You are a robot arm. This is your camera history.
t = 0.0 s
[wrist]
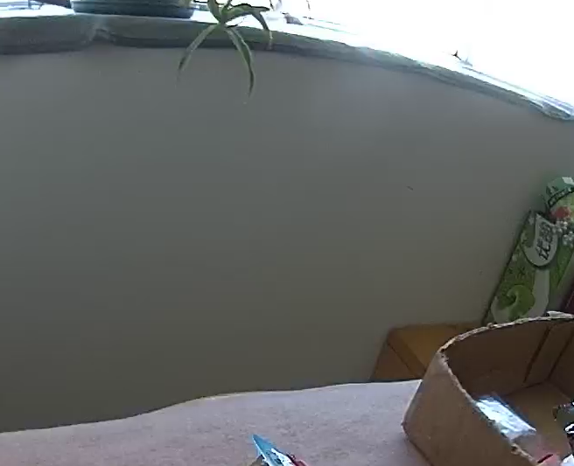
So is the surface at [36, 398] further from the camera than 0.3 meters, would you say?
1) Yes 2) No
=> 1
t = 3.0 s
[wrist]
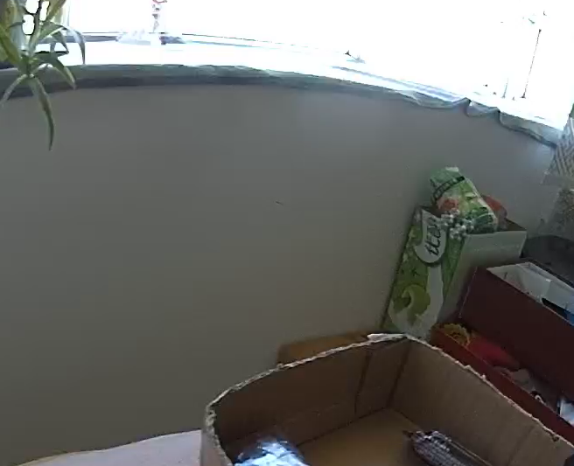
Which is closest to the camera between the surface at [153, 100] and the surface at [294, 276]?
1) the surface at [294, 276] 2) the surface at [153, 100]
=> 2
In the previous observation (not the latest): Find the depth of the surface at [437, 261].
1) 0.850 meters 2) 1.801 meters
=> 1
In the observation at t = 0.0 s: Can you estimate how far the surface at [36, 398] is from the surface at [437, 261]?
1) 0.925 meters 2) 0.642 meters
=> 2
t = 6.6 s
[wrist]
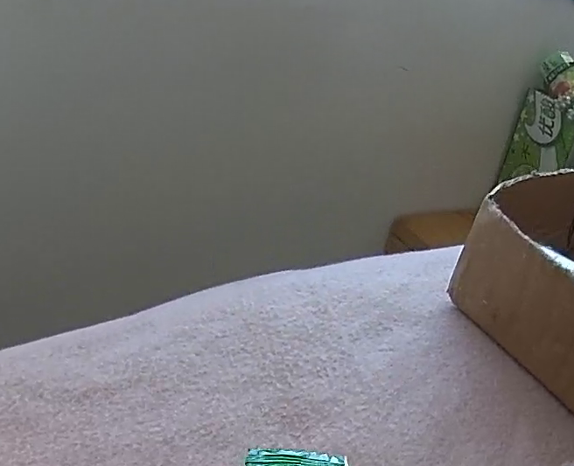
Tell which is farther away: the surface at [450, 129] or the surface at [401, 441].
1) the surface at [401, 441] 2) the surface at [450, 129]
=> 2
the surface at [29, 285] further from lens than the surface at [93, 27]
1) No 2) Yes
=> 2
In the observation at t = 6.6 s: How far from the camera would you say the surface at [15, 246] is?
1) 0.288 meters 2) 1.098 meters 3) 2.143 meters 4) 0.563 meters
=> 4
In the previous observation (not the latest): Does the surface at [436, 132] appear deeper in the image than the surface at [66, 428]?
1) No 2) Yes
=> 2
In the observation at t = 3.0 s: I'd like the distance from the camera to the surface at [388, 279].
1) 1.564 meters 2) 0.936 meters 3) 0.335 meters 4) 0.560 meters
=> 2
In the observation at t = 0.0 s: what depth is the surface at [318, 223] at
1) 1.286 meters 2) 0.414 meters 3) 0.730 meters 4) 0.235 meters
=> 3
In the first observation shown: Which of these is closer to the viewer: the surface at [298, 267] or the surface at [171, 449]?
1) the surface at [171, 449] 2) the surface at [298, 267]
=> 1
